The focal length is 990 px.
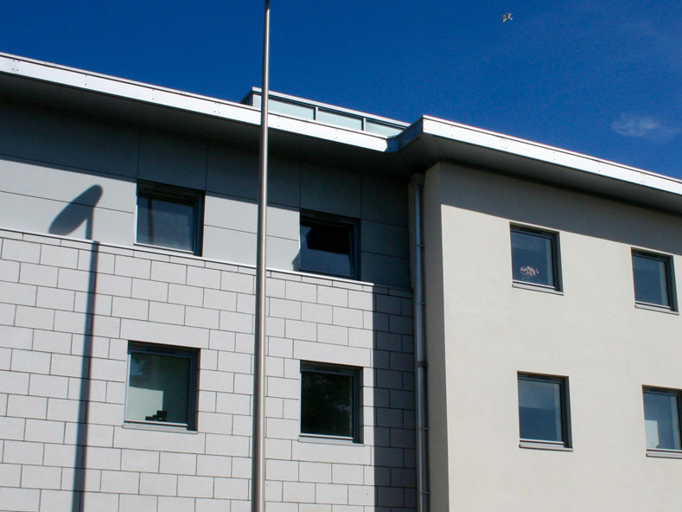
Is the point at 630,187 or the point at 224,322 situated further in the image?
the point at 630,187

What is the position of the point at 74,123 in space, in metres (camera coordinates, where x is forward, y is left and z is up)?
(14.92, 3.89, 1.94)

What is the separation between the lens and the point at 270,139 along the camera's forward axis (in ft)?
51.9

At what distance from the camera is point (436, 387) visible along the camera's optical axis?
15.5 metres

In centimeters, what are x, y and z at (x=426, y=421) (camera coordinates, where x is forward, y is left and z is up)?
(1556, -135, -261)

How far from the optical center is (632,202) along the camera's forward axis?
728 inches

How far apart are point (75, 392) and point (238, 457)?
8.03ft

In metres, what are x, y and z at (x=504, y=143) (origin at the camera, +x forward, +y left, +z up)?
(16.25, -2.68, 1.85)

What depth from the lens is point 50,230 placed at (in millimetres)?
14273

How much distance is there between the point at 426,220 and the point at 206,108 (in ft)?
13.4

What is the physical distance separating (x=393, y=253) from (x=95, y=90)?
18.2 feet

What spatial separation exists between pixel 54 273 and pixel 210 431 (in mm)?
3053

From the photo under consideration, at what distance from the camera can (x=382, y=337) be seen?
52.4ft

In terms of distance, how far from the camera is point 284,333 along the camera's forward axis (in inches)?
597

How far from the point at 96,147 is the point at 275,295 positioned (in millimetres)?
3409

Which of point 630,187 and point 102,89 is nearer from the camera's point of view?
point 102,89

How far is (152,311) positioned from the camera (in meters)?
14.3

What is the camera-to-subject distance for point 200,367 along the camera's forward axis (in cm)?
1443

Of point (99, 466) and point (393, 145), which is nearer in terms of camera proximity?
point (99, 466)

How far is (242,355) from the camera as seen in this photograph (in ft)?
48.5

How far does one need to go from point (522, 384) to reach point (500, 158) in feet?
12.3
